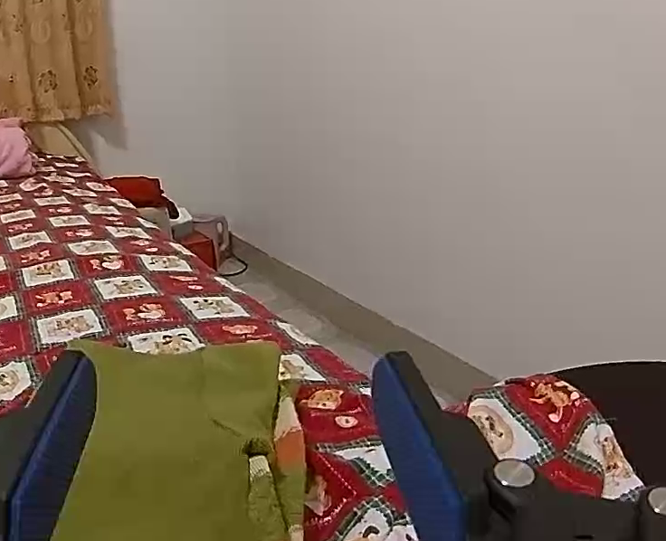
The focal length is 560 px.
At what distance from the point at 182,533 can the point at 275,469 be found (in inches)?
3.10

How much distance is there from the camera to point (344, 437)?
0.467m

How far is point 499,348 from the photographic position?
1.413 metres

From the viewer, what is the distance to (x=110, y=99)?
187.6cm

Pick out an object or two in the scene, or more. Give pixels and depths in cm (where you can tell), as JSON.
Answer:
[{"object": "green garment", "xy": [169, 479], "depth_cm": 31.5}, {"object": "floor", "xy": [266, 289]}]

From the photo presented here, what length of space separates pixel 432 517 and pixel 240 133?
2.168 metres

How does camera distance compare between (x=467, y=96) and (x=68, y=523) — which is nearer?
(x=68, y=523)

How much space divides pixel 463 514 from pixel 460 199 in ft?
4.497

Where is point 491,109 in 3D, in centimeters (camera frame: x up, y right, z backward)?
(37.0, 38.7, -125.2)

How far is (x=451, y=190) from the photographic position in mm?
1419

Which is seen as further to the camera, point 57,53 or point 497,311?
point 57,53

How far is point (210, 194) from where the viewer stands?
7.524 ft

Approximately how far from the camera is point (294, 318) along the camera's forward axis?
192.3cm

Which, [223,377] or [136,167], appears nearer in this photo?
[223,377]

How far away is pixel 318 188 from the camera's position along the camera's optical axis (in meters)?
1.851

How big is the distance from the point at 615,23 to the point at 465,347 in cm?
91.2

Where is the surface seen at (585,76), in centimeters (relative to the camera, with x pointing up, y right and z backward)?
(38.5, 54.7, -103.9)

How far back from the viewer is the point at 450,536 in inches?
3.21
